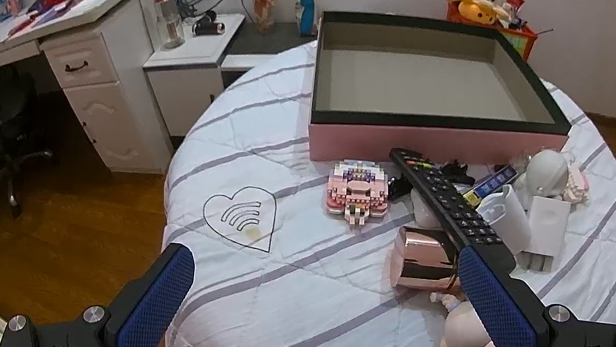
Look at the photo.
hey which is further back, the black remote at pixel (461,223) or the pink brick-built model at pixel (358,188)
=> The pink brick-built model
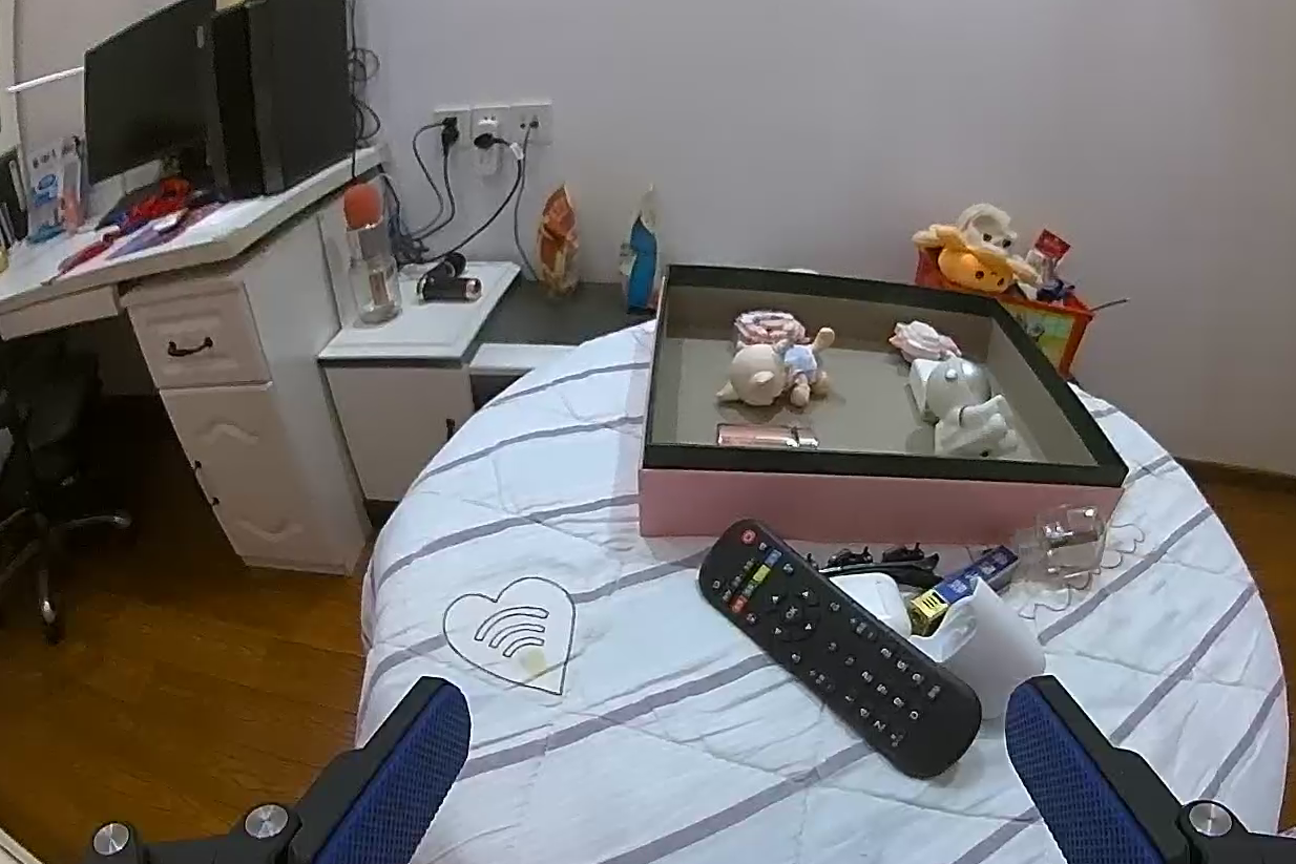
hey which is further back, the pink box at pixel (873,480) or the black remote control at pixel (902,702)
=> The pink box
